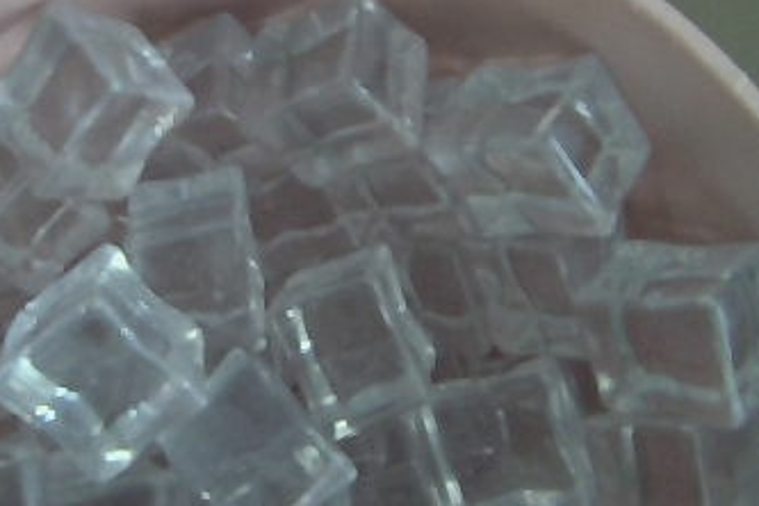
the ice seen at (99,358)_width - 29 mm
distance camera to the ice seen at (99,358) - 167 mm
